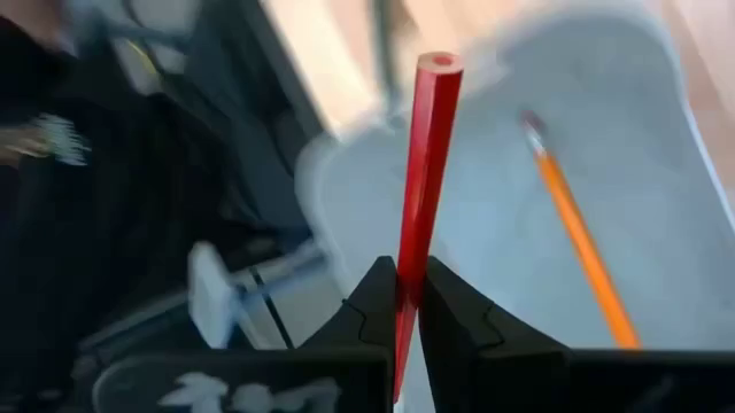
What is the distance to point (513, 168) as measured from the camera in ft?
0.62

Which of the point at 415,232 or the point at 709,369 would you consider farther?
the point at 415,232

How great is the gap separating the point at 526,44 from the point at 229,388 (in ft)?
0.60

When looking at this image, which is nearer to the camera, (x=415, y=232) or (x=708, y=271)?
(x=415, y=232)

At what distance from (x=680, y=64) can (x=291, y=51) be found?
0.714 ft

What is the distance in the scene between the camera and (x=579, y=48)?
15.7 cm

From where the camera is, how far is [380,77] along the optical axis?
0.727ft

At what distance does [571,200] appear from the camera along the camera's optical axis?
178mm

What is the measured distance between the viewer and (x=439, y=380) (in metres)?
0.08

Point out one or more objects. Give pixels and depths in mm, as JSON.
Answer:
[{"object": "orange pencil", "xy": [574, 234], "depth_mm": 181}, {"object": "red pencil", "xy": [424, 172], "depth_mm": 69}]

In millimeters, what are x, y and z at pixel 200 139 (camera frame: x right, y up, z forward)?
(-303, 125, 664)

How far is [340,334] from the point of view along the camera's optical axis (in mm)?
62

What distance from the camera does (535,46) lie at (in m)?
0.17

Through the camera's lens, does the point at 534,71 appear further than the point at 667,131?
Yes

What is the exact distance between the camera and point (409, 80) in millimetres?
211

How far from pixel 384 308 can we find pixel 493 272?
0.16 metres

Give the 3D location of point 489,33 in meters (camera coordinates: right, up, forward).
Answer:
(0.058, 0.084, 0.176)

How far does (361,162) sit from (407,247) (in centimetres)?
17.1
